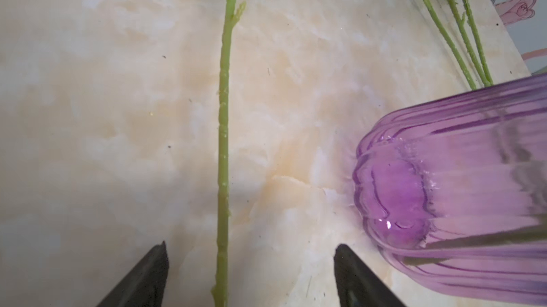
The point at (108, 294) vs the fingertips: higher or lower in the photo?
lower

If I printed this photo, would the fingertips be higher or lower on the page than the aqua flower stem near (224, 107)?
lower

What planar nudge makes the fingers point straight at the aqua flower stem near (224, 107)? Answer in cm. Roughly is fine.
2 cm left, then 4 cm up

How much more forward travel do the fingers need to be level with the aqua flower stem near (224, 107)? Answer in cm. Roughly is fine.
6 cm

